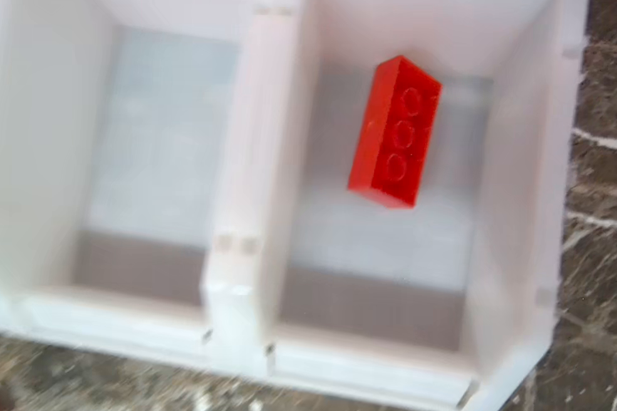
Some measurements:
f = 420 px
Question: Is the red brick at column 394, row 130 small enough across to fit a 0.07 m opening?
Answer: Yes.

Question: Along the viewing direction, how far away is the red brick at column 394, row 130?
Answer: 20.8 cm from the camera.

